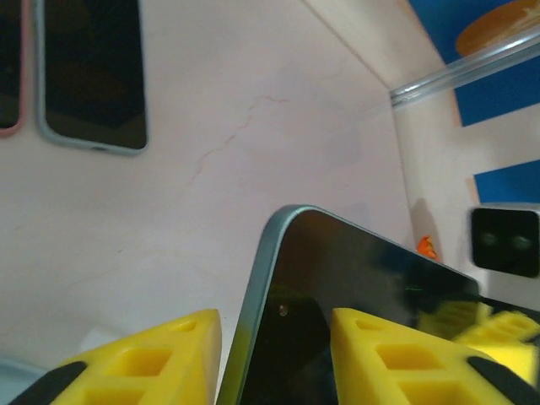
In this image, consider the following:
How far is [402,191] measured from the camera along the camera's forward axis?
708 millimetres

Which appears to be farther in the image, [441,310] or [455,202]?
[455,202]

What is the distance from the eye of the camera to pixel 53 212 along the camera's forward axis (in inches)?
8.06

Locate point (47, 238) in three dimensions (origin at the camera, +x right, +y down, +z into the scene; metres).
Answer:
(-0.135, 0.022, 0.199)

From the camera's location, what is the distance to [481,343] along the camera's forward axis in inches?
5.83

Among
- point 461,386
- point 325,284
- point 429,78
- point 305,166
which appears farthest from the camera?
point 429,78

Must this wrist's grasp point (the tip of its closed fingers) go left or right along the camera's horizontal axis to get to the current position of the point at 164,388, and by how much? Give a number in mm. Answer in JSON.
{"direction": "left", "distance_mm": 20}

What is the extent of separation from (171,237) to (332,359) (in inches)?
7.72

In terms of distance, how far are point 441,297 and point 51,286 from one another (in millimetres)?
212

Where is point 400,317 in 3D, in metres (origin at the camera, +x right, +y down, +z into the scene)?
(0.049, 0.043, 0.123)

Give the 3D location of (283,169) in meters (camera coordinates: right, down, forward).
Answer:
(0.016, -0.039, 0.399)

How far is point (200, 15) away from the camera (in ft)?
1.14

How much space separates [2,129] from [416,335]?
227mm

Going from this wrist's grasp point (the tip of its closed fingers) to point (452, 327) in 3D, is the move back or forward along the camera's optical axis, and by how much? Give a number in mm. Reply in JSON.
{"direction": "forward", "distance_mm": 62}

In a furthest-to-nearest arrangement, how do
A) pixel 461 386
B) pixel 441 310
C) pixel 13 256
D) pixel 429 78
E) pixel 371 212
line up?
pixel 429 78, pixel 371 212, pixel 13 256, pixel 441 310, pixel 461 386

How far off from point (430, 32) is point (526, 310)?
2.018ft

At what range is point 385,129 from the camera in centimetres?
70.8

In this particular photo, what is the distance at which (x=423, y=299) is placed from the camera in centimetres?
13.5

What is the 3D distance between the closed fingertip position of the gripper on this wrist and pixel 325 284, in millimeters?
18

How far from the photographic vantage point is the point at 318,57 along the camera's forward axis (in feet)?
1.77

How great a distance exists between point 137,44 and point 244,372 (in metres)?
0.27

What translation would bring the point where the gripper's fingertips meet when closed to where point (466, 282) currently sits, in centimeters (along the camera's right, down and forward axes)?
(9.6, 0.5, 7.1)

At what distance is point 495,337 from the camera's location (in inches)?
6.12

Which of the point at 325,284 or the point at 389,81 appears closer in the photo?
the point at 325,284

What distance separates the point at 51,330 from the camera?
190 mm

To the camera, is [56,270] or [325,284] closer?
[325,284]

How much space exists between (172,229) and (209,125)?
0.11 metres
